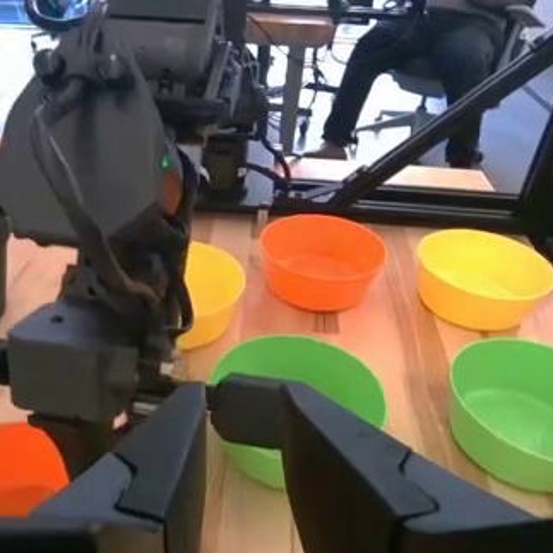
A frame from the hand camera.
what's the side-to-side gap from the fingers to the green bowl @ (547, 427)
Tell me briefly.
248 mm right, roughly.
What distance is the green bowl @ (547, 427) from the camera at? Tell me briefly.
Around 405 mm.
